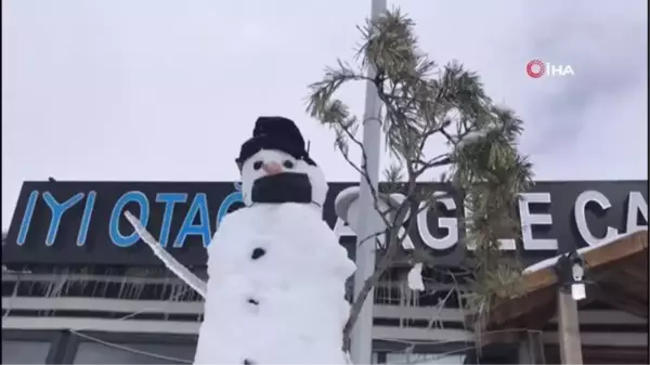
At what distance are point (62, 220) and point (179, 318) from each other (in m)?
1.51

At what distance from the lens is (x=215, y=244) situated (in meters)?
2.70

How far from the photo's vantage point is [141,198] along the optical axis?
6074mm

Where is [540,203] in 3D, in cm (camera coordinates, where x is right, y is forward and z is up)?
(185, 554, -18)

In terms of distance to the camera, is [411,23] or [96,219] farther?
[96,219]

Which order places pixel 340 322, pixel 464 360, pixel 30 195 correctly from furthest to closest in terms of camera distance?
pixel 30 195, pixel 464 360, pixel 340 322

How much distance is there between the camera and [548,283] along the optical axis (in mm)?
3848

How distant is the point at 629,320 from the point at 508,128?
3152 millimetres

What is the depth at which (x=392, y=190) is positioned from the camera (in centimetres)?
311

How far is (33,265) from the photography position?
6.05 meters

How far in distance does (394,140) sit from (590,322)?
3320mm

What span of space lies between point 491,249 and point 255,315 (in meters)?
1.09

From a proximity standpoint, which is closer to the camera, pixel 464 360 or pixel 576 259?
pixel 576 259

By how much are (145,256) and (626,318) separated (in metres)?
4.14

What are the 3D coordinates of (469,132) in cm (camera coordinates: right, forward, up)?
(64, 284, 22)

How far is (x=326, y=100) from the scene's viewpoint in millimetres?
2918

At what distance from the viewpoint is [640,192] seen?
5.34 meters

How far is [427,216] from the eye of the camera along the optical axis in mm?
5539

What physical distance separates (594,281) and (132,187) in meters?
4.18

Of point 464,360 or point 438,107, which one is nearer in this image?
point 438,107

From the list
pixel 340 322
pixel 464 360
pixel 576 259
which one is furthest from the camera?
pixel 464 360

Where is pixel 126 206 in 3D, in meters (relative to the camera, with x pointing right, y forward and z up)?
(-1.88, 6.08, -0.23)

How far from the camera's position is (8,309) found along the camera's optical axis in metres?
6.07
